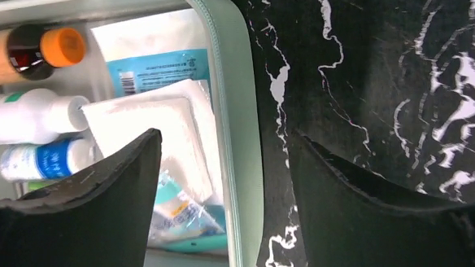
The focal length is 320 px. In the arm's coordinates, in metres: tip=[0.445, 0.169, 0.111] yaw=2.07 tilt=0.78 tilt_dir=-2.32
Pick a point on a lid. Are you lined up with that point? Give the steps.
Lid: at (66, 117)
Where the gripper would land if lowered straight down: (238, 127)
Error right in the image ~ -0.151 m
Error up in the image ~ -0.010 m, after correcting for the viewing angle (in raw pixels, the point is above the landing spot)
Image right, in the arm's axes = (cos(yaw), sin(yaw)) = (cos(2.07), sin(2.07)) = (-0.479, 0.878)
Image up, in the arm's axes = (-sin(yaw), cos(yaw)) = (-0.878, -0.479)
Move = error right * image right + error up * image up = -0.151 * (-0.479, 0.878) + (-0.010) * (-0.878, -0.479) = (0.081, -0.128) m
New position = tip + move = (0.445, 0.169) + (0.081, -0.128) = (0.526, 0.041) m
Distance to move = sqrt(0.081**2 + (-0.128)**2) = 0.151 m
Lined up (within 0.02 m)? 0.151 >= 0.02, so no
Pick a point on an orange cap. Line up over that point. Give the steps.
Orange cap: at (62, 45)
Where the gripper would land if lowered straight down: (238, 127)
Error right in the image ~ -0.142 m
Error up in the image ~ 0.045 m
Image right, in the arm's axes = (cos(yaw), sin(yaw)) = (cos(2.07), sin(2.07)) = (-0.479, 0.878)
Image up, in the arm's axes = (-sin(yaw), cos(yaw)) = (-0.878, -0.479)
Move = error right * image right + error up * image up = -0.142 * (-0.479, 0.878) + 0.045 * (-0.878, -0.479) = (0.029, -0.146) m
New position = tip + move = (0.445, 0.169) + (0.029, -0.146) = (0.474, 0.023) m
Distance to move = sqrt(0.029**2 + (-0.146)**2) = 0.149 m
Lined up before the move (within 0.02 m)? 0.149 >= 0.02, so no
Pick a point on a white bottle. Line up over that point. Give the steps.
White bottle: at (33, 116)
Where the gripper would land if lowered straight down: (238, 127)
Error right in the image ~ -0.176 m
Error up in the image ~ -0.009 m, after correcting for the viewing angle (in raw pixels, the point is above the landing spot)
Image right, in the arm's axes = (cos(yaw), sin(yaw)) = (cos(2.07), sin(2.07)) = (-0.479, 0.878)
Image up, in the arm's axes = (-sin(yaw), cos(yaw)) = (-0.878, -0.479)
Move = error right * image right + error up * image up = -0.176 * (-0.479, 0.878) + (-0.009) * (-0.878, -0.479) = (0.092, -0.150) m
New position = tip + move = (0.445, 0.169) + (0.092, -0.150) = (0.537, 0.019) m
Distance to move = sqrt(0.092**2 + (-0.150)**2) = 0.176 m
Lined up before the move (within 0.02 m)? 0.176 >= 0.02, so no
